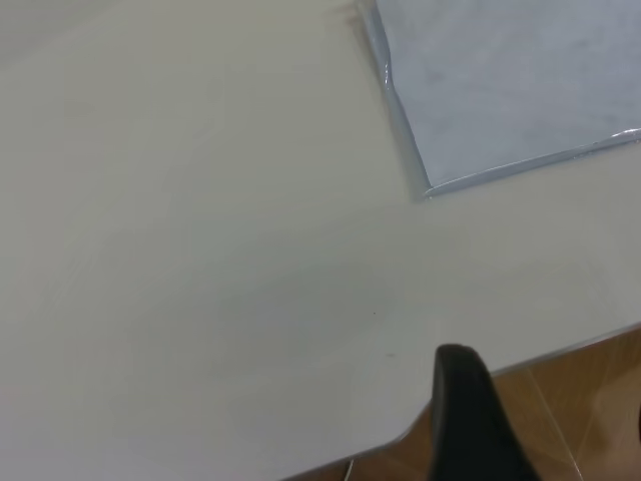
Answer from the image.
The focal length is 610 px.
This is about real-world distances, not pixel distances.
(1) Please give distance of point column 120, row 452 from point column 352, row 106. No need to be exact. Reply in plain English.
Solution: ~36 centimetres
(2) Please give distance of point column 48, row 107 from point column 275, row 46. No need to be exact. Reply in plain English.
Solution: ~24 centimetres
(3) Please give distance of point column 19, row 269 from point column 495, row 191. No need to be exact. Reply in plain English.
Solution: ~42 centimetres
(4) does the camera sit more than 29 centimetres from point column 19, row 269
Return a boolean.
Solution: true
